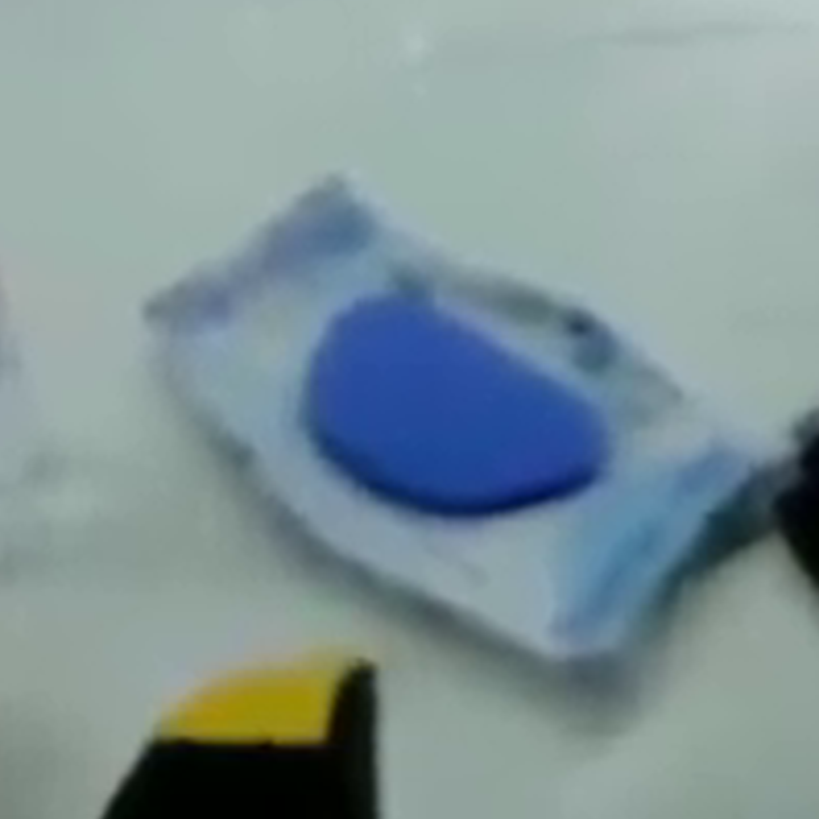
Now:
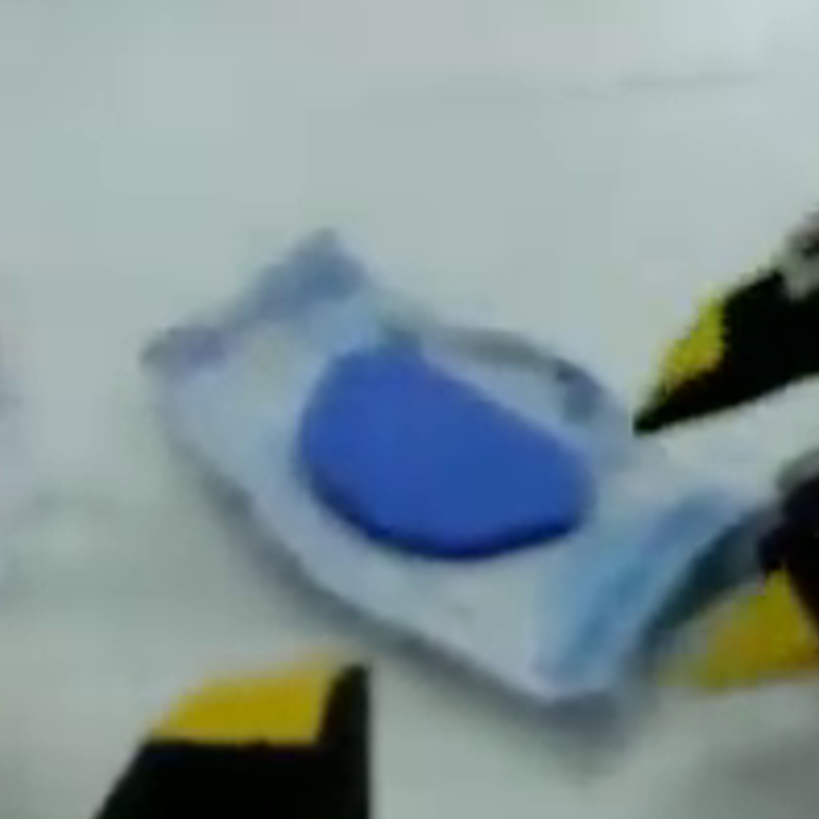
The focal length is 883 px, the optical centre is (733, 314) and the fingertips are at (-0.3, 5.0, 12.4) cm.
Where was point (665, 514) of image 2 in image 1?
[681, 466]
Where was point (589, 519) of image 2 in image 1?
[604, 472]
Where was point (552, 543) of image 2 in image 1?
[566, 498]
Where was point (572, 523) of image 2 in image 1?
[587, 476]
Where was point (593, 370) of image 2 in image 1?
[606, 319]
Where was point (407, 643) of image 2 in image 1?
[416, 604]
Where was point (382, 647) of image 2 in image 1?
[390, 608]
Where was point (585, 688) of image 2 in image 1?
[599, 648]
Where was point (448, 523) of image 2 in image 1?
[459, 478]
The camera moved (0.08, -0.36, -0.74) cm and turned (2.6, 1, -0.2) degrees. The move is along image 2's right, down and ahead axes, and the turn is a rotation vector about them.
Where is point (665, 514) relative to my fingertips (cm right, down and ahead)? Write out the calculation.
Same point in image 1: (681, 466)
Lens distortion: small
Without the rotation = (681, 466) rotated by (-2.6, -1, 0.2) degrees = (664, 508)
Disparity in y = 508 - 514 = -6 px, too small to triangulate
Estimated depth ≈ 26.6 cm
Right of the camera ≈ -2.1 cm
Down from the camera ≈ 6.2 cm
From the fingertips = (right, down, depth) - fingertips = (-2.1, 6.2, 26.6) - (-0.3, 5.0, 12.4) = (-1.8, 1.2, 14.2) cm
Between the fingers? no
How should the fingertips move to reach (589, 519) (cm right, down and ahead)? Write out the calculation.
Same point in image 1: (604, 472)
Lens distortion: small
Without the rotation = (604, 472) rotated by (-2.6, -1, 0.2) degrees = (586, 514)
Disparity in y = 514 - 519 = -5 px, too small to triangulate
Estimated depth ≈ 26.2 cm
Right of the camera ≈ -4.4 cm
Down from the camera ≈ 6.3 cm
From the fingertips = (right, down, depth) - fingertips = (-4.4, 6.3, 26.2) - (-0.3, 5.0, 12.4) = (-4.1, 1.3, 13.8) cm
Between the fingers? no
